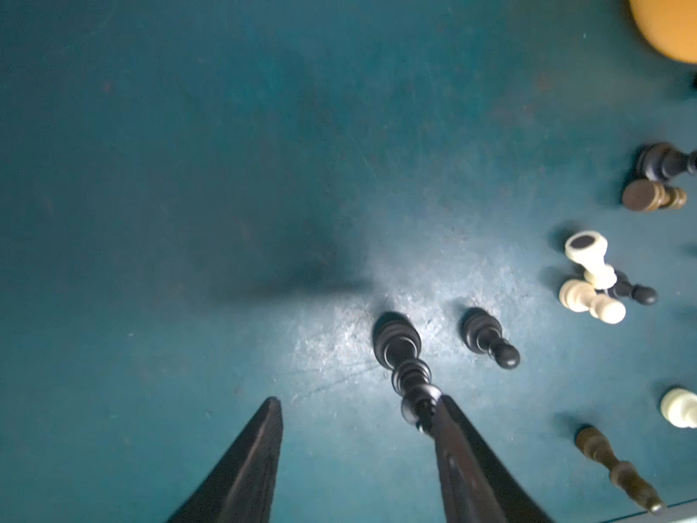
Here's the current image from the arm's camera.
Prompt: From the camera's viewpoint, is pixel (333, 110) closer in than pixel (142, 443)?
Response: Yes.

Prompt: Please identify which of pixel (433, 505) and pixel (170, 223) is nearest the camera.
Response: Pixel (170, 223).

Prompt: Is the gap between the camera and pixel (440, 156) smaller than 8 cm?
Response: No.

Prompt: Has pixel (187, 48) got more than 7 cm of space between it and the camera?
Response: Yes.

